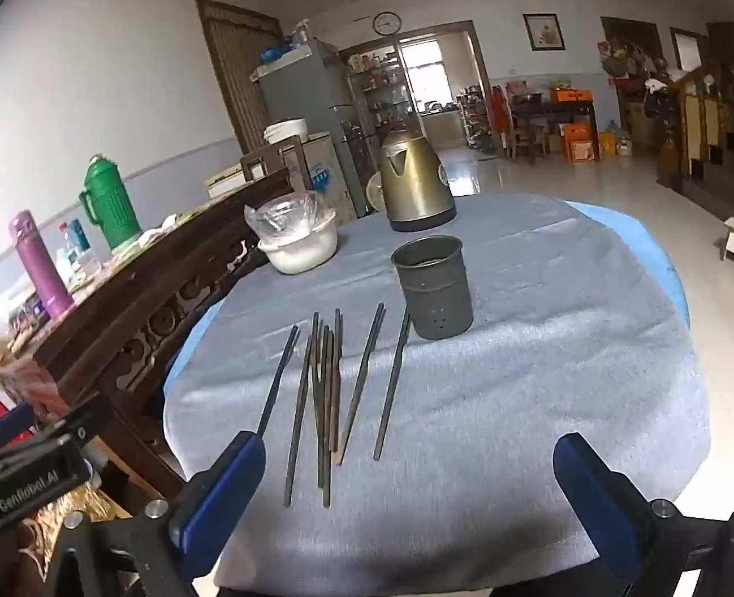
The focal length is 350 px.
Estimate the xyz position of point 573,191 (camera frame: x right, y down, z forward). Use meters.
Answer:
(1.719, -0.960, 2.498)

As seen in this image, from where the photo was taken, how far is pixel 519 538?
0.190m

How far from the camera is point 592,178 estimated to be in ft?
9.178

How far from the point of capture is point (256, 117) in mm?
2546

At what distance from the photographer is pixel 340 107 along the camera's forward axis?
8.954ft

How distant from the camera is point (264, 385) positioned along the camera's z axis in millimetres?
377

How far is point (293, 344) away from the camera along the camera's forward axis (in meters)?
0.430

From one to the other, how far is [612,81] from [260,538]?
17.629 feet

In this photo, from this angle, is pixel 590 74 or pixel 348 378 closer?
pixel 348 378

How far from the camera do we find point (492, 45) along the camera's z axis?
3.355 m

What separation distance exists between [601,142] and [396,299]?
181.86 inches

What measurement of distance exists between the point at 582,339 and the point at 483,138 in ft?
15.512

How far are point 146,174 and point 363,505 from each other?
1.927 m

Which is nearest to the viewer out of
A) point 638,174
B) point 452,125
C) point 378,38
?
point 638,174

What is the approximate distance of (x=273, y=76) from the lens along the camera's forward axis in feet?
8.281

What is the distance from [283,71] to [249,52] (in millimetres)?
372

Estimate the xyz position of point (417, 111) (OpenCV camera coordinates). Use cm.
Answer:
(59.5, -246.6, 407.2)

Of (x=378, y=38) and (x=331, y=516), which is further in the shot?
(x=378, y=38)

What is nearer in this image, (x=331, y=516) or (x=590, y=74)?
(x=331, y=516)

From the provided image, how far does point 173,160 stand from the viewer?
1700 millimetres

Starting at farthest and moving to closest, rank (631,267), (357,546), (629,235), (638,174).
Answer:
(638,174) > (629,235) > (631,267) > (357,546)

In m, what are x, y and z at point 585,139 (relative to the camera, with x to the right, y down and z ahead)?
(2.496, -1.970, 3.214)

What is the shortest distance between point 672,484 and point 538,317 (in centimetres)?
24.8
